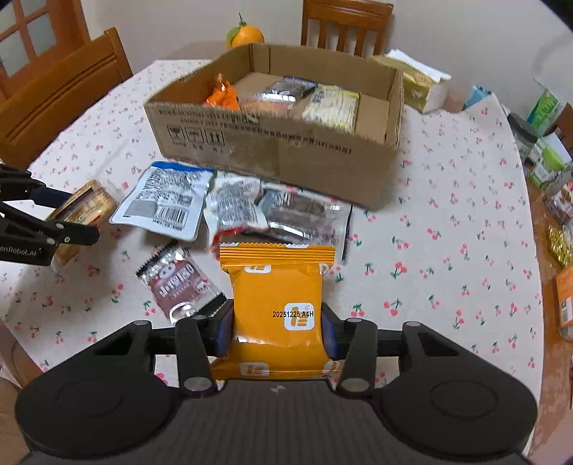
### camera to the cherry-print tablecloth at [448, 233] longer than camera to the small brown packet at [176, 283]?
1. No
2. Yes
2.

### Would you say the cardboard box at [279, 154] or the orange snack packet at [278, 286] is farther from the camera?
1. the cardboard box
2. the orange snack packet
1.

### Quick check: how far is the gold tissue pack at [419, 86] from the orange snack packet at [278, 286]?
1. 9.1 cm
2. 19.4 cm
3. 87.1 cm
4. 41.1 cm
4.

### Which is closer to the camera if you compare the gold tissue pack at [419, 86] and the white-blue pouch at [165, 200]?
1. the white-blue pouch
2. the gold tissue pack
1.

